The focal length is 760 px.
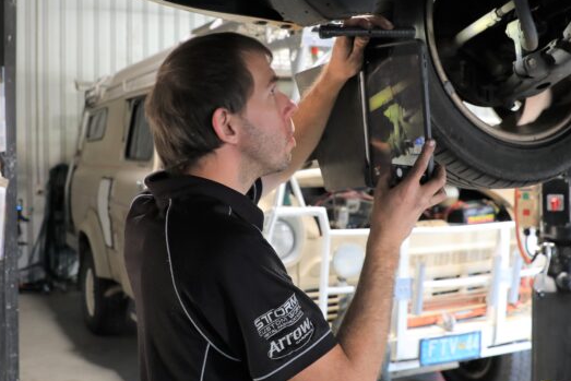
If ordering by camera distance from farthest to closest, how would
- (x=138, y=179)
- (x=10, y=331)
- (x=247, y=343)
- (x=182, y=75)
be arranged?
(x=138, y=179) > (x=10, y=331) > (x=182, y=75) > (x=247, y=343)

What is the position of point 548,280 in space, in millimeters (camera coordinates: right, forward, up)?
(806, 2341, -273)

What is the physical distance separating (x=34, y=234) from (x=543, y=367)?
7.37 meters

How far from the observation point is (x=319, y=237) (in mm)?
3527

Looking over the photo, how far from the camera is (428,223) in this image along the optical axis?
12.8 ft

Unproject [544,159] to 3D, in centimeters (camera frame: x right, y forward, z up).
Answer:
(64, 187, 8)

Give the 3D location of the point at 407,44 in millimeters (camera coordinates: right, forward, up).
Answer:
(249, 1538, 298)

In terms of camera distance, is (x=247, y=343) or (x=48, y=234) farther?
(x=48, y=234)

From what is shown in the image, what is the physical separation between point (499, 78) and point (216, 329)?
3.47 ft

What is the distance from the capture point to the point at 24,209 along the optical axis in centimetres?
862

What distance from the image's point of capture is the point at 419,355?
11.6ft

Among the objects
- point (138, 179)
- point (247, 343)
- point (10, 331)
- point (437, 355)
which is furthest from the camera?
point (138, 179)

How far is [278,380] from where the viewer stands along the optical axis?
4.27 ft

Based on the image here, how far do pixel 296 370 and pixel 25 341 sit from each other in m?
5.21

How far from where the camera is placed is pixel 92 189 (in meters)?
5.95

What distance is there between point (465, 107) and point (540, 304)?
92cm

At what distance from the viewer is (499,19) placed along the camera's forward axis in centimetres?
180

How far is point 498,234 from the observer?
3.84m

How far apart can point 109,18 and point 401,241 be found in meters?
8.40

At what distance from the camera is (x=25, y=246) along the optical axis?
8732 mm

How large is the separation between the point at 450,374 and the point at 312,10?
11.9 feet

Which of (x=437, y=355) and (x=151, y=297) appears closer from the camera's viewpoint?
(x=151, y=297)
